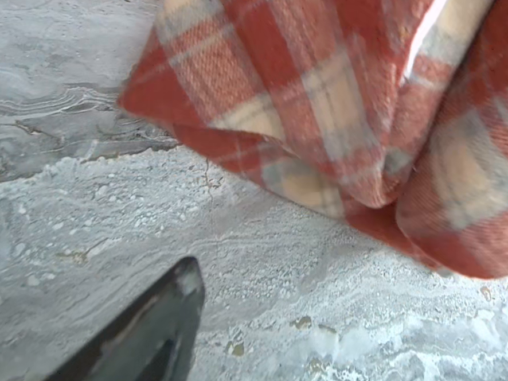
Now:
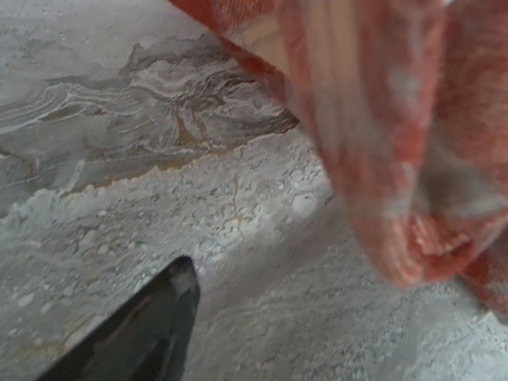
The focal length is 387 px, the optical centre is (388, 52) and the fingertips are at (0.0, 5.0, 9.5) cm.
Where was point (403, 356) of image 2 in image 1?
[317, 275]
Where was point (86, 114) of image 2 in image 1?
[97, 109]
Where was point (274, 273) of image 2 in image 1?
[233, 221]
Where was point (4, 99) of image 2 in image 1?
[35, 94]
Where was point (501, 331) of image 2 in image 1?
[382, 264]
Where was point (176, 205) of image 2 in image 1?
[165, 174]
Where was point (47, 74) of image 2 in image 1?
[67, 79]
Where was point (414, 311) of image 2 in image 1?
[326, 249]
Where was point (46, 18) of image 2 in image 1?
[65, 40]
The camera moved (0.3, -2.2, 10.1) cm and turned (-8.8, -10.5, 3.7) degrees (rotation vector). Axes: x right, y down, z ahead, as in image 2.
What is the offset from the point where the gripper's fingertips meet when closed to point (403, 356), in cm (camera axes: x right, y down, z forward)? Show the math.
Same point in image 1: (317, 275)
Lens distortion: small
Corrected for the turn = (317, 275) rotated by (8.8, 10.5, -3.7) degrees = (403, 201)
Disparity in y = 201 - 356 = -155 px
Pixels from centre = 201 - 52 = 149 px
Depth = (focal length × move down - pixels from centre × move ahead) / disparity = (387 × (-2.2) - 149 × 10.1) / (-155) = (-851.4 - 1504.9) / (-155) = -2356.3 / (-155) = 15.2 cm
Right of the camera ≈ 0.6 cm
Down from the camera ≈ 11.2 cm
From the fingertips = (right, down, depth) - fingertips = (0.6, 11.2, 15.2) - (0.0, 5.0, 9.5) = (0.6, 6.2, 5.7) cm
Between the fingers? no
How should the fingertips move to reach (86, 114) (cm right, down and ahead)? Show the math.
Same point in image 1: (97, 109)
Lens distortion: small
Corrected for the turn = (97, 109) rotated by (8.8, 10.5, -3.7) degrees = (200, 60)
Disparity in x = 200 - 86 = 114 px
Pixels from centre = 200 - 388 = -188 px
Depth = (focal length × move right - pixels from centre × move ahead) / disparity = (387 × 0.3 - (-188) × 10.1) / 114 = (116.1 - (-1898.8)) / 114 = 2014.9 / 114 = 17.7 cm
Right of the camera ≈ -13.9 cm
Down from the camera ≈ 2.7 cm
From the fingertips = (right, down, depth) - fingertips = (-13.9, 2.7, 17.7) - (0.0, 5.0, 9.5) = (-13.9, -2.3, 8.2) cm
Between the fingers? no
